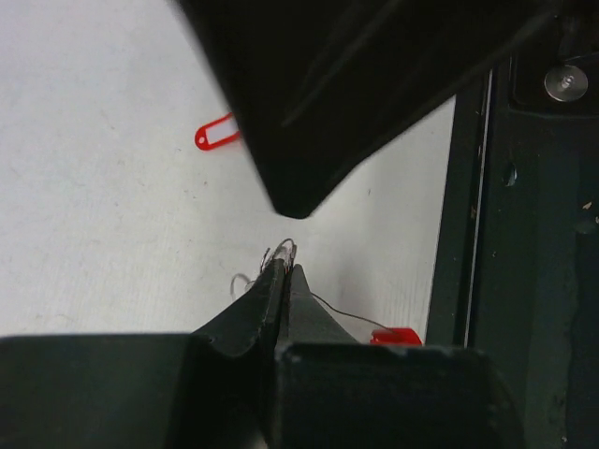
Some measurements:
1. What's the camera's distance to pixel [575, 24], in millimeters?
276
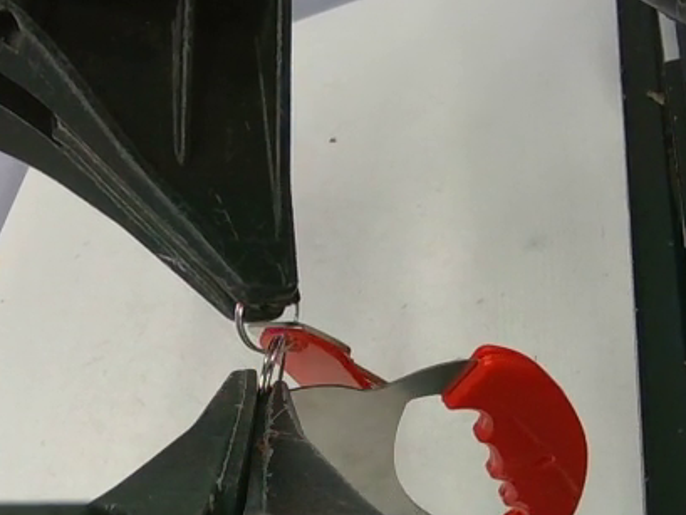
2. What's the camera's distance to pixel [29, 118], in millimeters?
150
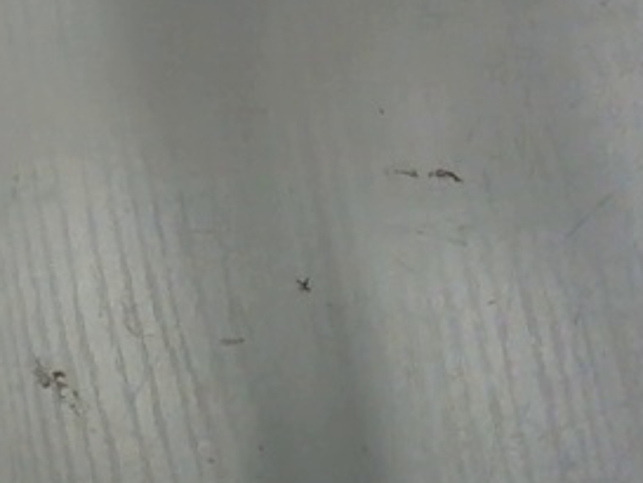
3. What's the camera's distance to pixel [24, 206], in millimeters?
162
